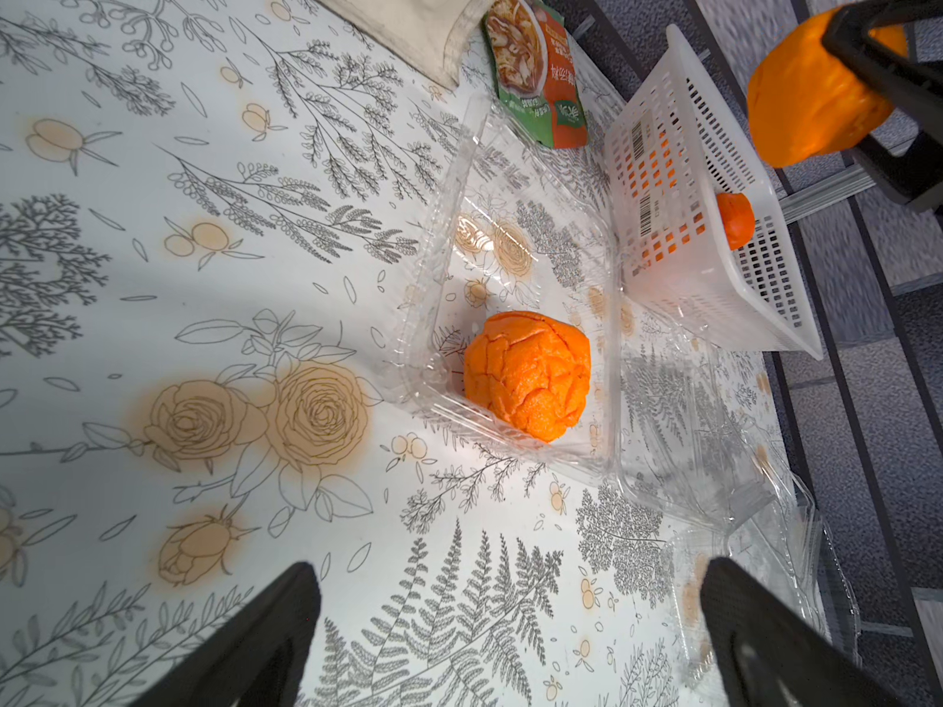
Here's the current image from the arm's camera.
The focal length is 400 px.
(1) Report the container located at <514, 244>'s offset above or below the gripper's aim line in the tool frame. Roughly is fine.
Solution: 2 cm up.
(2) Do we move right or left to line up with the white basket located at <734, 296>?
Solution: Right.
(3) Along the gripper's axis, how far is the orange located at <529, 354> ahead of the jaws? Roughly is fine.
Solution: 11 cm.
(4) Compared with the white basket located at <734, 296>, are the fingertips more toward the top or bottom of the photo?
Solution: Bottom.
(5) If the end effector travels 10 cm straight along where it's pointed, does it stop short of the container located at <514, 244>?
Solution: Yes.
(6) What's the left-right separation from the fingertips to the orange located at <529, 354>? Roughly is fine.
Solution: 1 cm to the right.
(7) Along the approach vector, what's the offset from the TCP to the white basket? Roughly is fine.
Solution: 23 cm.
